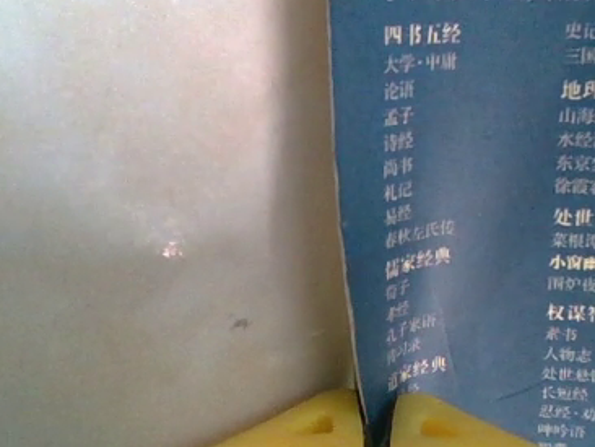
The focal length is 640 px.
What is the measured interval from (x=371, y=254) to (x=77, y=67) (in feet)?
0.138

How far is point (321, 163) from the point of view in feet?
0.276

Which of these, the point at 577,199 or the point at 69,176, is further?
the point at 577,199

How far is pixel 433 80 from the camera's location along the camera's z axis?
83mm

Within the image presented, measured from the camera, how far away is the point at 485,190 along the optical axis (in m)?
0.092

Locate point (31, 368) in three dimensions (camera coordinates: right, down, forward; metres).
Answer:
(-0.026, 0.014, 0.067)

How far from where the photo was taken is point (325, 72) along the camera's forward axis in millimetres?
81

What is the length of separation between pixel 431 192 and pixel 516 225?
0.055ft

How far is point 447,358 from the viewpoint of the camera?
0.098m

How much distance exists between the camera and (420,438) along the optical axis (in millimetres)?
77

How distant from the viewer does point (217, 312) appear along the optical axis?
79mm

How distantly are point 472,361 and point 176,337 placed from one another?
1.92 inches

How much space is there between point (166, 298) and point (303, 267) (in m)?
0.019

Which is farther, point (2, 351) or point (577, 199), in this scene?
point (577, 199)

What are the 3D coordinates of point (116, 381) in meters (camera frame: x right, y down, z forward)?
(-0.020, 0.017, 0.073)

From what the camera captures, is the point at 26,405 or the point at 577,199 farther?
the point at 577,199

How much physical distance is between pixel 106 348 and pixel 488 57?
60 millimetres

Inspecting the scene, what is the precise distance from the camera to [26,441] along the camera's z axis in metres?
0.069

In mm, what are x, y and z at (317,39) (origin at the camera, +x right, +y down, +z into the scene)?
(3, -23, 79)

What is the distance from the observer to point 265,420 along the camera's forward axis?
0.289ft

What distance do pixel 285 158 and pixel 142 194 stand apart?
1.9 cm
